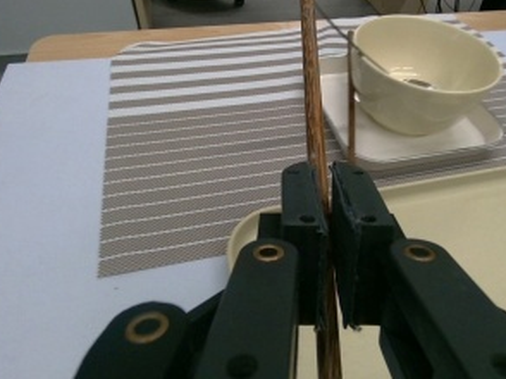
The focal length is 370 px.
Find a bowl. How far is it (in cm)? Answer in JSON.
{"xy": [427, 68], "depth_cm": 35.4}
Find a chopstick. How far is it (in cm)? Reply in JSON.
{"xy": [327, 333], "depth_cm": 8.7}
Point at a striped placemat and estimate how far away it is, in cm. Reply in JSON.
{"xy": [207, 124], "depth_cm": 32.3}
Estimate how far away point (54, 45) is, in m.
0.429
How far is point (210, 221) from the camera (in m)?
0.256
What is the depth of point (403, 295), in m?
0.064
